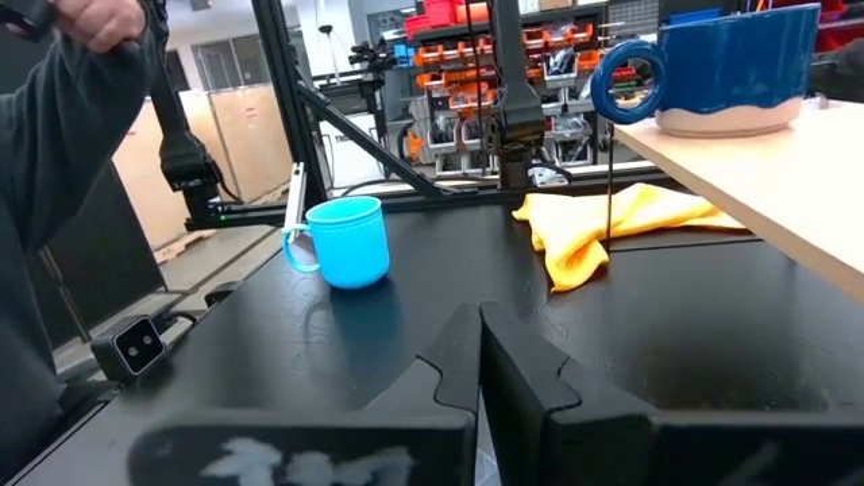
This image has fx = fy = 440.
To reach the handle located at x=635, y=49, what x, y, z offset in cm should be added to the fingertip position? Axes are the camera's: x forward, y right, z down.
(24.7, 15.4, -17.8)
